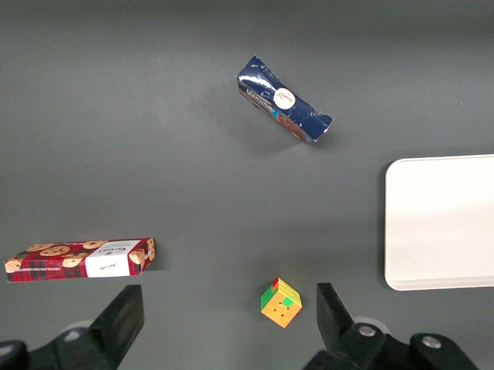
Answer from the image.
(1) Test item: indicate whether the red cookie box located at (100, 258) is located left or right of the gripper.
Solution: left
(2) What's the forward offset of the red cookie box from the fingertips along the tool axis? Answer in meters.
Solution: 0.292
